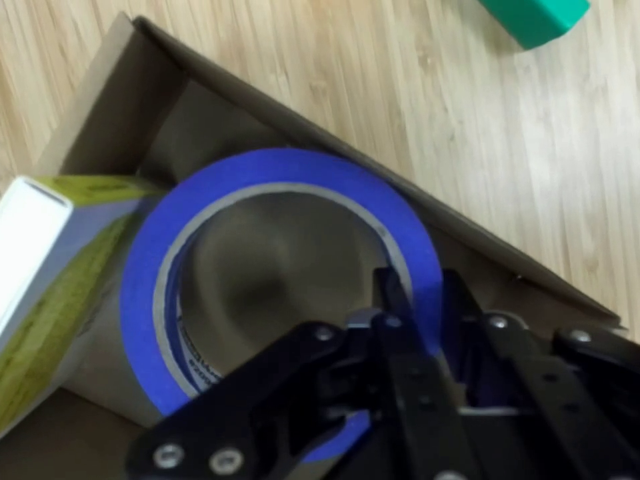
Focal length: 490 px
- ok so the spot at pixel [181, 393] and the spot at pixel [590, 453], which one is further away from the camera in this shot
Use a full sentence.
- Of the spot at pixel [181, 393] and the spot at pixel [590, 453], the one farther from the camera is the spot at pixel [181, 393].
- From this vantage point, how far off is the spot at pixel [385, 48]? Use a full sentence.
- In this image, the depth of the spot at pixel [385, 48] is roughly 202 mm.
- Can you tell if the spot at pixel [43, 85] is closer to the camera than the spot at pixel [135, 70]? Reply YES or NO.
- NO
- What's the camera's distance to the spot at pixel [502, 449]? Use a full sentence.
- Seen from the camera, the spot at pixel [502, 449] lies at a depth of 86 mm.
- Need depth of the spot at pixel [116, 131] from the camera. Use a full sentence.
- Along the camera's viewing axis, the spot at pixel [116, 131] is 157 mm out.
